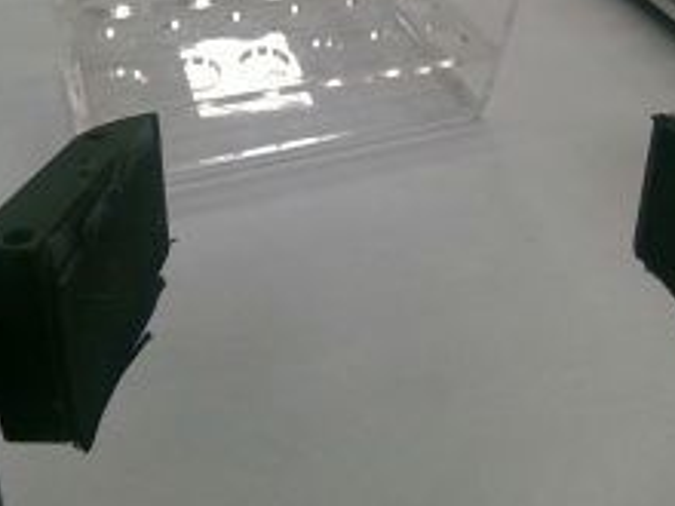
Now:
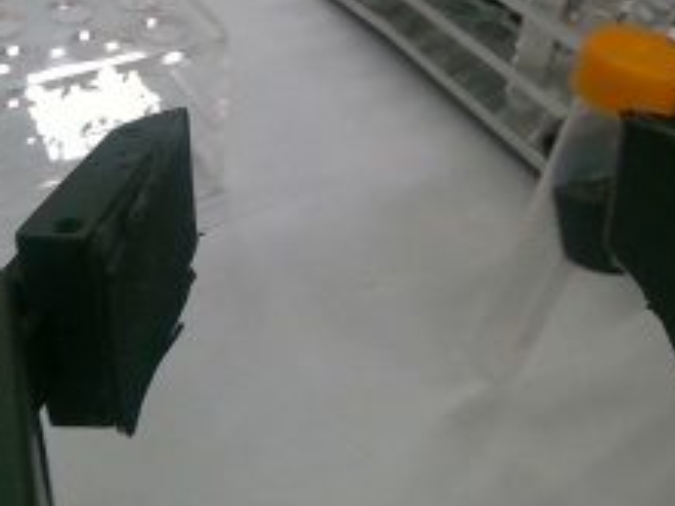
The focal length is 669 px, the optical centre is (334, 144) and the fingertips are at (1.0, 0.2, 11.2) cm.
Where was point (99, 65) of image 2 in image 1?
out of view
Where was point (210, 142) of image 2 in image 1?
[482, 66]
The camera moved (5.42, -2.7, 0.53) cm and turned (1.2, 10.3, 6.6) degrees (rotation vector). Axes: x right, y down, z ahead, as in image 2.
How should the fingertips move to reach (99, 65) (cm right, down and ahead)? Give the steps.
In image 1: out of view, so can't triangulate
Depth by eye ≈ 21.1 cm
Right of the camera = (x − centre x) × depth / focal length = (99 − 334) × 21.1 / 669 = -7.4 cm
Down from the camera = (y − centre y) × depth / focal length = (65 − 144) × 21.1 / 669 = -2.5 cm
From the fingertips = (right, down, depth) − fingertips = (-7.4, -2.5, 21.1) − (1.0, 0.2, 11.2) = (-8.4, -2.7, 9.9) cm
Between the fingers? no
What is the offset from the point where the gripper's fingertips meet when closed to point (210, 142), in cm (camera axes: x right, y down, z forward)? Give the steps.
In image 1: (482, 66)
Lens distortion: small
With the camera's turn undone = (482, 66) rotated by (-1.2, -10.3, -6.6) degrees = (351, 72)
Disparity in x = 351 − 210 = 141 px
Pixels from centre = 351 − 334 = 17 px
Depth = (focal length × move right − pixels from centre × move ahead) / disparity = (669 × 5.42 − 17 × 0.53) / 141 = (3625.98 − 9.01) / 141 = 3616.97 / 141 = 25.7 cm
Right of the camera = (x − centre x) × depth / focal length = (210 − 334) × 25.7 / 669 = -4.8 cm
Down from the camera = (y − centre y) × depth / focal length = (142 − 144) × 25.7 / 669 = -0.1 cm
From the fingertips = (right, down, depth) − fingertips = (-4.8, -0.1, 25.7) − (1.0, 0.2, 11.2) = (-5.8, -0.3, 14.5) cm
Between the fingers? no
